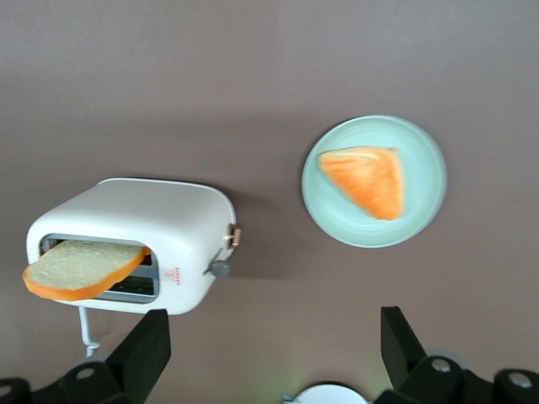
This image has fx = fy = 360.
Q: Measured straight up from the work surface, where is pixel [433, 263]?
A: ~0.0cm
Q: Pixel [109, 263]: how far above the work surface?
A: ~17.6cm
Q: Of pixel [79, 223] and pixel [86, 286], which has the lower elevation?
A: pixel [79, 223]
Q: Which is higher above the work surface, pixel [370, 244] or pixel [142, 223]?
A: pixel [142, 223]
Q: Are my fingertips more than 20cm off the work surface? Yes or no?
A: yes
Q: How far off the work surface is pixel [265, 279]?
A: ~0.0cm
